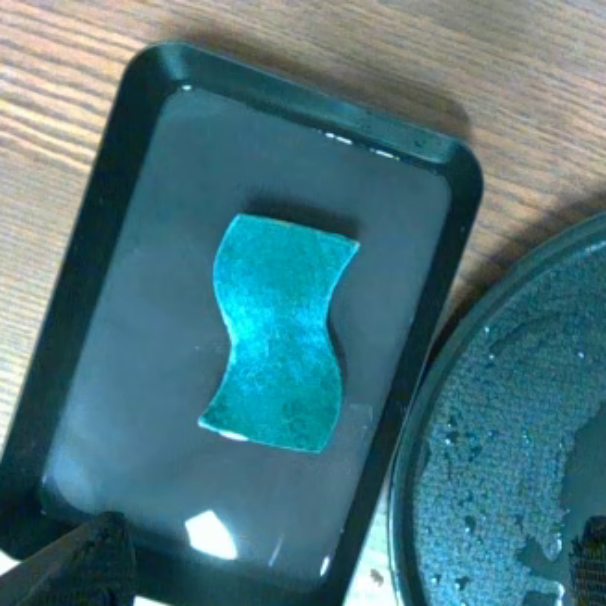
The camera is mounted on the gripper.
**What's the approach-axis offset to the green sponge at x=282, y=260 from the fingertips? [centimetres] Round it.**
About 22 centimetres.

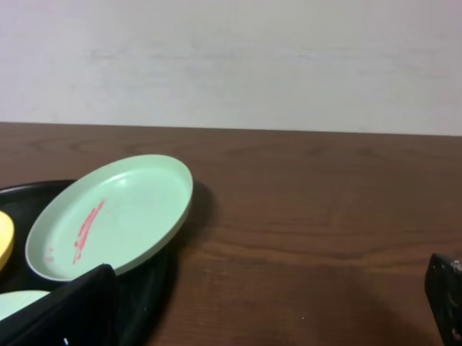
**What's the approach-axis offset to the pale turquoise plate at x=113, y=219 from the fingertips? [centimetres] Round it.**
About 23 centimetres.

